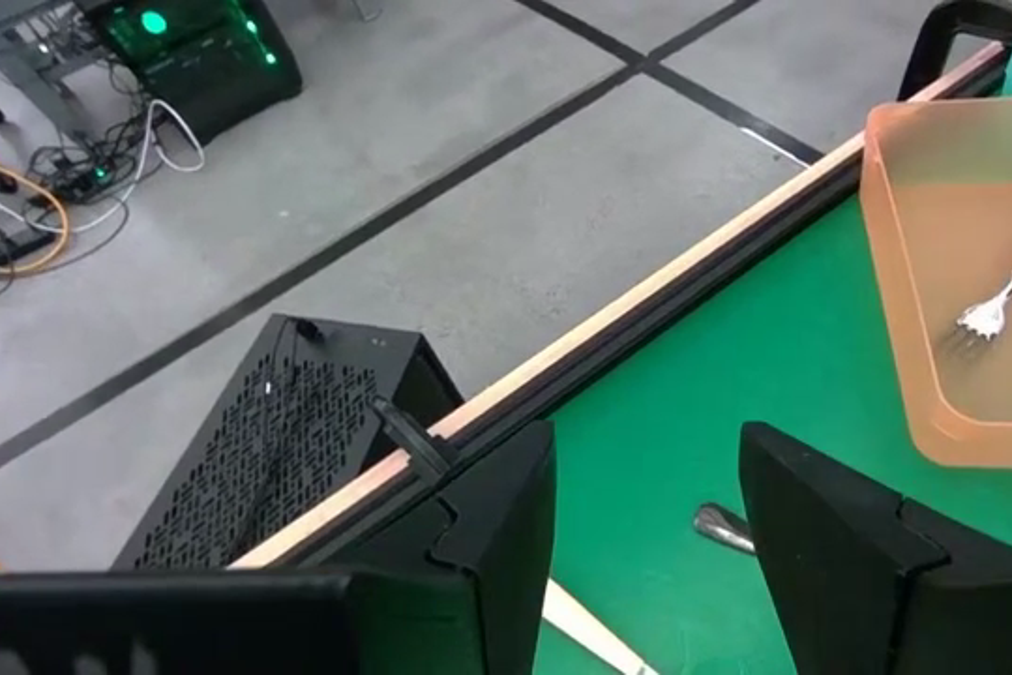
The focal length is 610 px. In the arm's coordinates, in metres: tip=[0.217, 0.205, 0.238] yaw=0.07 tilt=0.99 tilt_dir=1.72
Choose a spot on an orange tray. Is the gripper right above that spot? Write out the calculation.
Orange tray: at (926, 375)
Going straight down, the gripper lands at: (674, 668)
Gap right in the picture ≈ 0.144 m
Gap up in the picture ≈ 0.127 m
Picture right, in the arm's axes = (cos(yaw), sin(yaw)) = (cos(0.07), sin(0.07)) = (0.998, 0.070)
Picture up, in the arm's axes = (-sin(yaw), cos(yaw)) = (-0.070, 0.998)
Move = gap right × picture right + gap up × picture up = 0.144 × (0.998, 0.070) + 0.127 × (-0.070, 0.998) = (0.135, 0.137) m
Goal = tip + move = (0.217, 0.205) + (0.135, 0.137) = (0.352, 0.342) m
Length of the move = √(0.135² + 0.137²) = 0.192 m
Lined up (within 0.02 m)? 0.192 ≥ 0.02, so no
